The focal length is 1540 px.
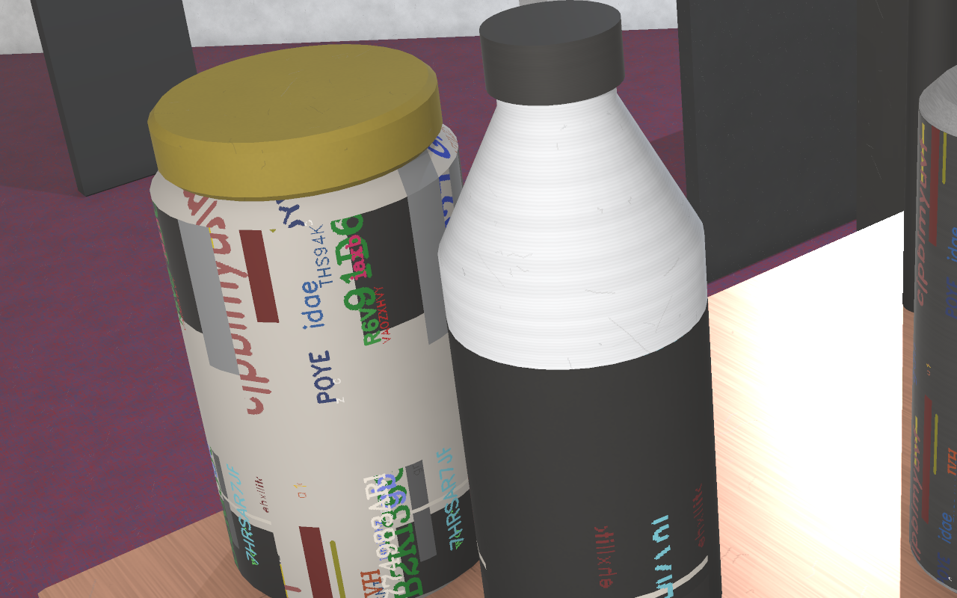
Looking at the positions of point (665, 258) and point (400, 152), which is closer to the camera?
point (665, 258)

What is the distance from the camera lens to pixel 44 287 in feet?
9.435

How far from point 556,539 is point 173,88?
0.154 meters

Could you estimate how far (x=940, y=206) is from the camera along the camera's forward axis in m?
0.354

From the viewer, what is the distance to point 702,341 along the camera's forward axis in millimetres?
345

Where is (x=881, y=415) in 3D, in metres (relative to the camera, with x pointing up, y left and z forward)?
(-0.036, -0.126, 0.479)

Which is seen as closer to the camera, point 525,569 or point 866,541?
point 525,569

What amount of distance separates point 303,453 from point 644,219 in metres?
0.117

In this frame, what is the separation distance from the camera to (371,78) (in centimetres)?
38.8

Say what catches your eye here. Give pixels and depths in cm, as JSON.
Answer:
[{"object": "bottle", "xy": [579, 329], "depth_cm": 32.4}]

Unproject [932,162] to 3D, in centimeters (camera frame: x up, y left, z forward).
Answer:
(3.1, -10.4, 35.2)

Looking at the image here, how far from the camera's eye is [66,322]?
2.735 metres

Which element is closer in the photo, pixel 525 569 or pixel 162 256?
pixel 525 569

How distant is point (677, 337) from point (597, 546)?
2.08 inches

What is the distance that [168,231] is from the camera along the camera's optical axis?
38.0 centimetres

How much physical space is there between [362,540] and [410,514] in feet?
0.047

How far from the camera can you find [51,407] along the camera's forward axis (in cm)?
246.8

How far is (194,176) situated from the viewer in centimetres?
36.6
